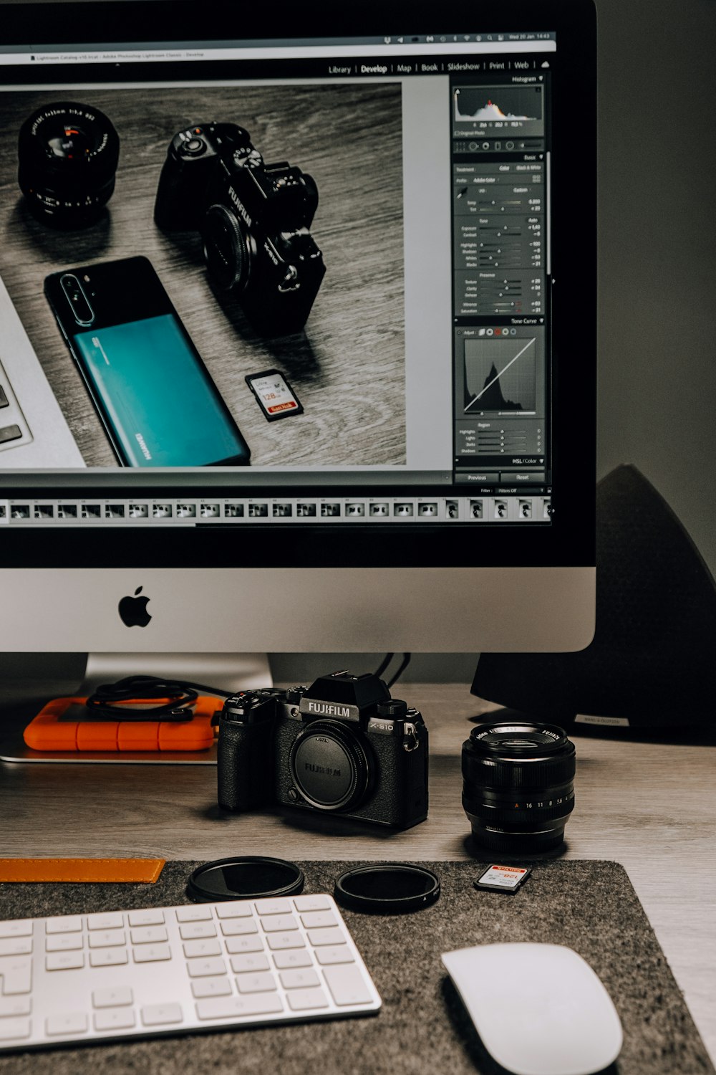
the spot at pixel (518,464) depth:
86 cm
the camera lens seen at (518,785) distance from lens:
71 cm
measured depth of the orange external hard drive seen at (119,733):
87 cm
viewer distance to the spot at pixel (382,241):
85 cm
sensor-to-spot at pixel (612,413) distance:
110 cm
measured distance the camera lens seen at (518,785) to the orange external hard drive seen at (119,733):
29 cm
